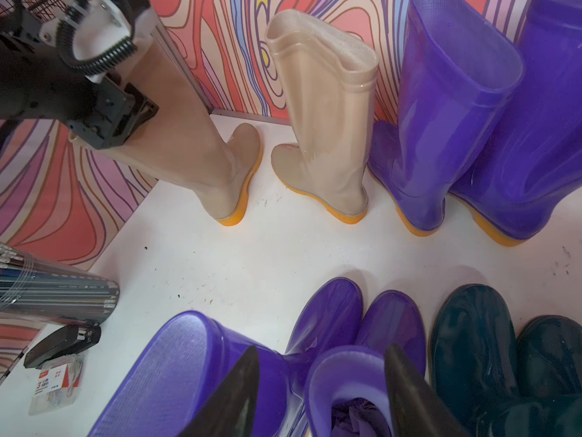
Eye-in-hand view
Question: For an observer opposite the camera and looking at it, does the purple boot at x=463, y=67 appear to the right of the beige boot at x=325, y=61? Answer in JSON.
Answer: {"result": "no"}

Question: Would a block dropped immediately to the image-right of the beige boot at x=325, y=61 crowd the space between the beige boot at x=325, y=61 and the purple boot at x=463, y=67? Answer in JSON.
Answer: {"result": "yes"}

